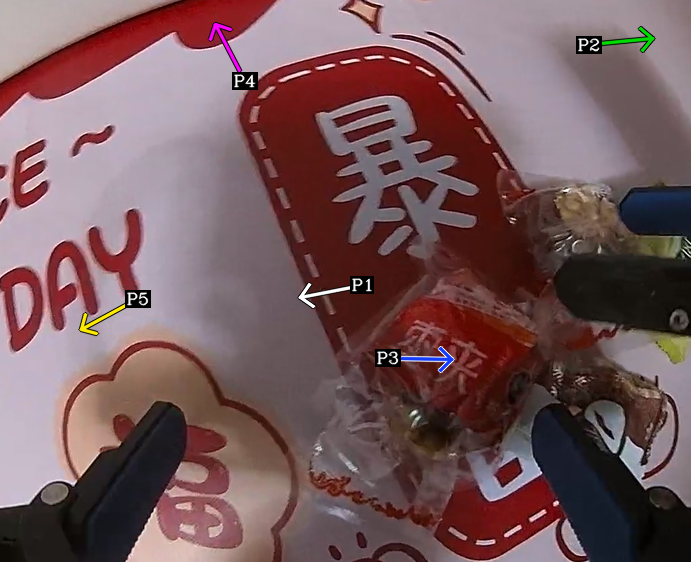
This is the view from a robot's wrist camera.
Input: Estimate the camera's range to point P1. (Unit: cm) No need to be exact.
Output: In this image, the depth of point P1 is roughly 14 centimetres.
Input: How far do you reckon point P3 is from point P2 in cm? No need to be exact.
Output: The distance of point P3 from point P2 is about 31 centimetres.
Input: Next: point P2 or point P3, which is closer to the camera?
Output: Of point P2 and point P3, the camera is closer to point P3.
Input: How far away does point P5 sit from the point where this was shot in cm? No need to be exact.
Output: The distance from the camera to point P5 is 12 centimetres.
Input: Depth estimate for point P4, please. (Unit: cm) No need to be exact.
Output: Point P4 is at a depth of 16 centimetres.
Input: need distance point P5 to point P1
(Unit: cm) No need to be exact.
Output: distance from point P5 to point P1 is roughly 8 centimetres
